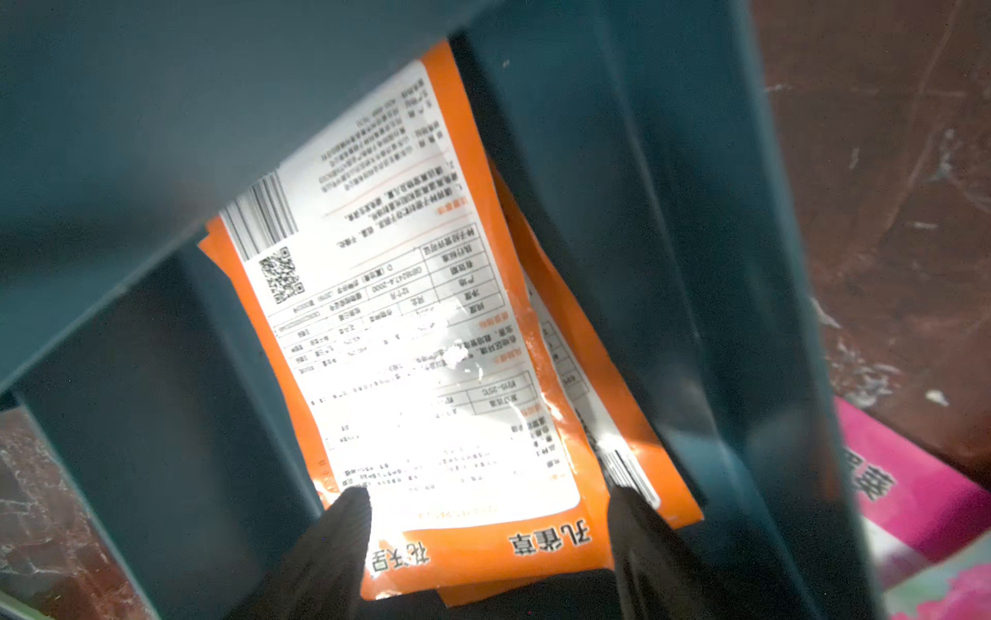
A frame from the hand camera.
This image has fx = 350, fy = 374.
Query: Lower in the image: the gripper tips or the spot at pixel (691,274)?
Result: the gripper tips
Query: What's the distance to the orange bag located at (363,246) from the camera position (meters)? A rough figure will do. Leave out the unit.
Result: 0.12
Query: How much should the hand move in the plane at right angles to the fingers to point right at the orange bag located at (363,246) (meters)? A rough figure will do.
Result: left 0.04 and up 0.05
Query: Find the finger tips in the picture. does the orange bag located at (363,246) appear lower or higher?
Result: higher
